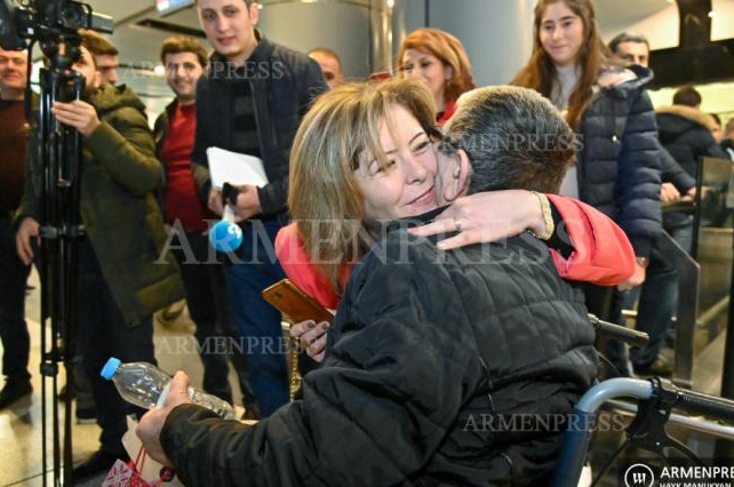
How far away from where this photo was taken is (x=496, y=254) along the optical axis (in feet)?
2.98

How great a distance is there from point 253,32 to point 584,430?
6.67ft

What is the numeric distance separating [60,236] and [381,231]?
1.24 meters

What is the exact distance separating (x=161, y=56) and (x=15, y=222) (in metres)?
1.24

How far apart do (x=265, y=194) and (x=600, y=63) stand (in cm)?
123

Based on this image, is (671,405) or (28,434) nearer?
(671,405)

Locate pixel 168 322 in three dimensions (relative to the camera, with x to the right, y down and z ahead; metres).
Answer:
(-1.55, 0.62, 4.75)

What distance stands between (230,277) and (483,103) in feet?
4.96

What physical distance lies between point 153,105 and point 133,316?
12.3 meters

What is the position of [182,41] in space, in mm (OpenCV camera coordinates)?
(-948, -1036, 3132)

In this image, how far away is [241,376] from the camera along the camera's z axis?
313cm

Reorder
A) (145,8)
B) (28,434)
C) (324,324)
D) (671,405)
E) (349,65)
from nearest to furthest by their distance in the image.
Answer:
(671,405)
(324,324)
(28,434)
(349,65)
(145,8)

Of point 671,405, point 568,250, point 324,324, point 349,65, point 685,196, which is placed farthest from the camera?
point 349,65

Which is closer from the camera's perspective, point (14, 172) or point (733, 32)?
point (14, 172)

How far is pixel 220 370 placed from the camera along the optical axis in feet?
9.34

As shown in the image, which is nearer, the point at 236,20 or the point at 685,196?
the point at 236,20

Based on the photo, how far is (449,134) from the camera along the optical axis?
41.1 inches

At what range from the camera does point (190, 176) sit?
2.97m

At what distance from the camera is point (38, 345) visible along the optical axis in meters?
3.98

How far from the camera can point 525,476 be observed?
87 cm

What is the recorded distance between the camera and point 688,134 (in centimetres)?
353

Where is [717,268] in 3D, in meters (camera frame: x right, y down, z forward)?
(1.51, 0.11, 2.61)

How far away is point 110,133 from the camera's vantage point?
2.13m
